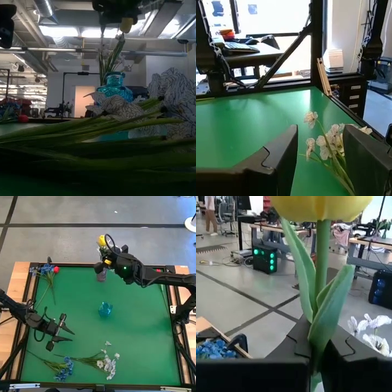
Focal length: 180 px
Input: If the gripper moves 44 cm in the direction it points, is it still short of the white blossom spray @ x=327, y=142, or not?
Output: no
Input: Give the lateral move that would center the gripper on the white blossom spray @ x=327, y=142.
Output: right 2.8 cm
Input: wrist cam: the white blossom spray @ x=327, y=142 above or below the jaws' center line, how far
Output: down 12.1 cm
